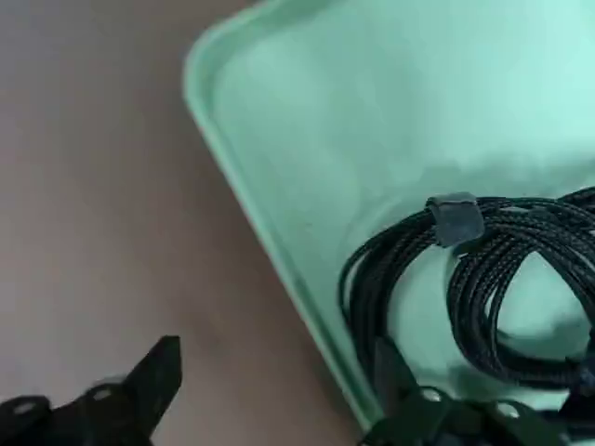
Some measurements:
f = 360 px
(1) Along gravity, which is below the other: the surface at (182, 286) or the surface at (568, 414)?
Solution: The surface at (182, 286)
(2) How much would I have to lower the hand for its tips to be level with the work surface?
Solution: 6.9 cm
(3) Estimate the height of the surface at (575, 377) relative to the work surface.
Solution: 2.3 cm
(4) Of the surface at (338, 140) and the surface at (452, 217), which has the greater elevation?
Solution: The surface at (452, 217)
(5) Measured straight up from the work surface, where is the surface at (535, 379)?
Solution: 1.9 cm
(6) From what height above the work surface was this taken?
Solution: 21.7 cm
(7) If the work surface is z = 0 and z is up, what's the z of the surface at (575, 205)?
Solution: 1.6 cm
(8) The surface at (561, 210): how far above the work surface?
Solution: 1.7 cm
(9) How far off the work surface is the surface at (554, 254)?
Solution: 1.8 cm
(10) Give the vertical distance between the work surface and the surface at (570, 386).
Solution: 2.2 cm
